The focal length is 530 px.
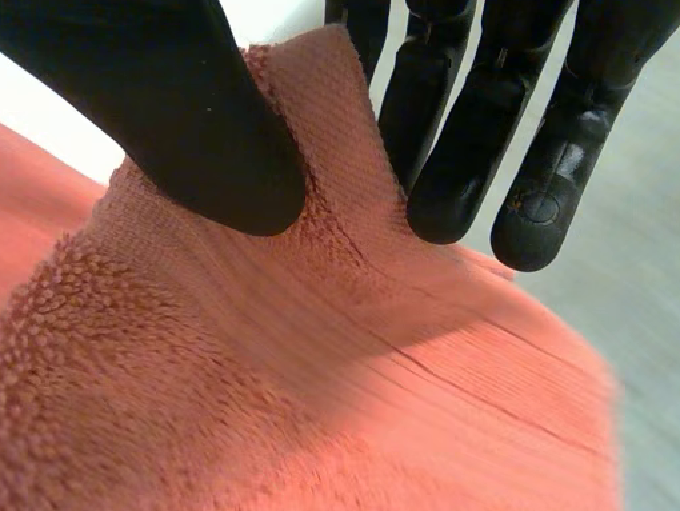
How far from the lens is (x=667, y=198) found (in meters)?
0.517

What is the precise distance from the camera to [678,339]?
0.487 metres

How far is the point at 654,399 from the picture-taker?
488 mm

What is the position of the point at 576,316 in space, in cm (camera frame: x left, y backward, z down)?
(-24.9, -54.1, 6.5)

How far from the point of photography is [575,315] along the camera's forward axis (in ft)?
1.778

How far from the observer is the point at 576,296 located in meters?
0.545

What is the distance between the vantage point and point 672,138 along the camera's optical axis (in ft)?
1.724

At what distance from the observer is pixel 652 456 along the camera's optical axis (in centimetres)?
47.9

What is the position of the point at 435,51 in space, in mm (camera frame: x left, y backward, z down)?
(-26, -143, -56)

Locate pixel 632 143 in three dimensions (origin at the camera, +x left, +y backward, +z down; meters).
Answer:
(-0.313, -0.545, -0.120)

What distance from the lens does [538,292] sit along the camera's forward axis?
1.859 ft

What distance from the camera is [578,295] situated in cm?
54.5
